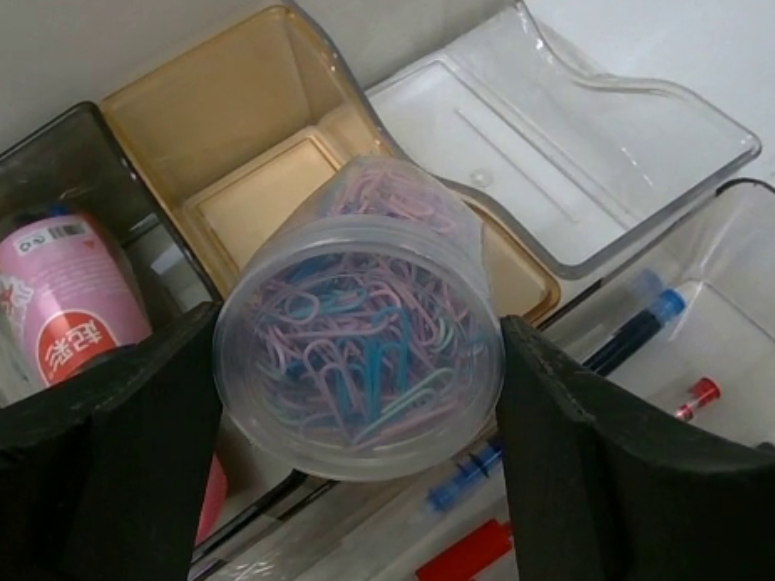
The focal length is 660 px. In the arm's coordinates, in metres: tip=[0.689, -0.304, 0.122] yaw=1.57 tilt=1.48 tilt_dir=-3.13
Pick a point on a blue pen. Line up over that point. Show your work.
Blue pen: pixel (638, 322)
Where the gripper would land: (359, 327)
Gap right in the picture: about 0.083 m
Gap up in the picture: about 0.039 m
Picture right, in the arm's axes = (cos(yaw), sin(yaw)) = (cos(1.57), sin(1.57)) = (0.001, 1.000)
Picture up, in the arm's axes = (-sin(yaw), cos(yaw)) = (-1.000, 0.001)
Move = gap right * picture right + gap up * picture up = 0.083 * (0.001, 1.000) + 0.039 * (-1.000, 0.001) = (-0.039, 0.083) m
Target = tip + move = (0.689, -0.304) + (-0.039, 0.083) = (0.650, -0.221) m
Distance to move = sqrt((-0.039)^2 + 0.083^2) = 0.092 m
Already lined up (within 0.02 m)? 0.092 >= 0.02, so no
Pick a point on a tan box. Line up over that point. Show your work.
Tan box: pixel (228, 129)
Where the gripper would land: (359, 327)
Gap right in the picture: about -0.070 m
Gap up in the picture: about 0.128 m
Picture right, in the arm's axes = (cos(yaw), sin(yaw)) = (cos(1.57), sin(1.57)) = (0.001, 1.000)
Picture up, in the arm's axes = (-sin(yaw), cos(yaw)) = (-1.000, 0.001)
Move = gap right * picture right + gap up * picture up = -0.070 * (0.001, 1.000) + 0.128 * (-1.000, 0.001) = (-0.128, -0.070) m
Target = tip + move = (0.689, -0.304) + (-0.128, -0.070) = (0.561, -0.374) m
Distance to move = sqrt((-0.128)^2 + (-0.070)^2) = 0.146 m
Already lined up (within 0.02 m)? 0.146 >= 0.02, so no
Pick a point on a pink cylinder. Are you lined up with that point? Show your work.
Pink cylinder: pixel (59, 307)
Where the gripper would land: (359, 327)
Gap right in the picture: about -0.111 m
Gap up in the picture: about 0.038 m
Picture right, in the arm's axes = (cos(yaw), sin(yaw)) = (cos(1.57), sin(1.57)) = (0.001, 1.000)
Picture up, in the arm's axes = (-sin(yaw), cos(yaw)) = (-1.000, 0.001)
Move = gap right * picture right + gap up * picture up = -0.111 * (0.001, 1.000) + 0.038 * (-1.000, 0.001) = (-0.038, -0.111) m
Target = tip + move = (0.689, -0.304) + (-0.038, -0.111) = (0.651, -0.415) m
Distance to move = sqrt((-0.038)^2 + (-0.111)^2) = 0.117 m
Lined up (within 0.02 m)? 0.117 >= 0.02, so no
